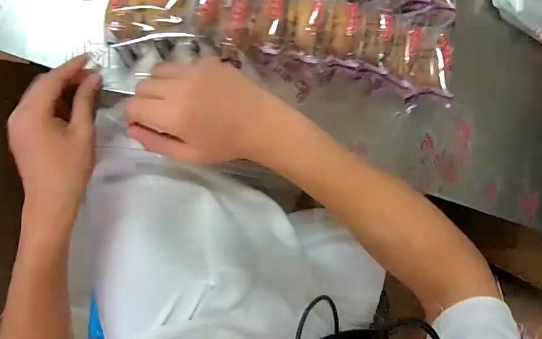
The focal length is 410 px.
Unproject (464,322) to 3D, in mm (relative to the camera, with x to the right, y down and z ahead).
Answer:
(155, 125, 285)

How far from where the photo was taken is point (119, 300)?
1.518 feet

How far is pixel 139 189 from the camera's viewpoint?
18.35 inches

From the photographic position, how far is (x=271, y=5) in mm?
339

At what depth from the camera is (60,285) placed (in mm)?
329

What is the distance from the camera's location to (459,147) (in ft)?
1.560

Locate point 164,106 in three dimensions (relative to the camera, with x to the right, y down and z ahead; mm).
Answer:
(-85, -50, 315)

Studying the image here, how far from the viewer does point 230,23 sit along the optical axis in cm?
33.4

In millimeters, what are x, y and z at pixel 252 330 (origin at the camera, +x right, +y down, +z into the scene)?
(-20, 194, 464)

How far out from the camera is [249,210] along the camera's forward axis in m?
0.512

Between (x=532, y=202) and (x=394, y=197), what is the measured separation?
0.330m

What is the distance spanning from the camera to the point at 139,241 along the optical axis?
46.4 cm

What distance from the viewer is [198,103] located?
309 millimetres
